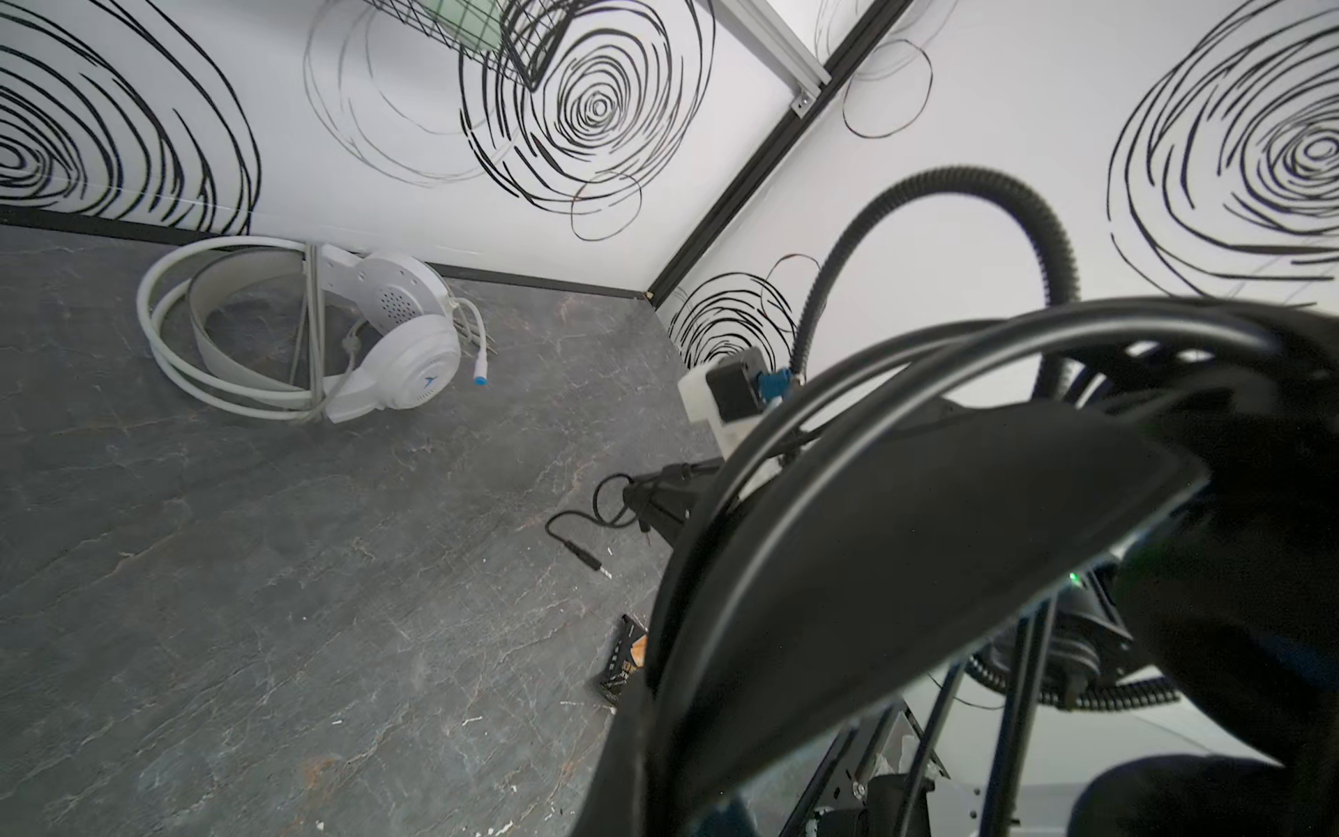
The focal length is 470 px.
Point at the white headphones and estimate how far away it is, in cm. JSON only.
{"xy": [402, 298], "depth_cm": 45.5}
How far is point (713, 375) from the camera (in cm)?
26.2
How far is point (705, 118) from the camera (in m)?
0.662
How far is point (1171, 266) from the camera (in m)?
0.505
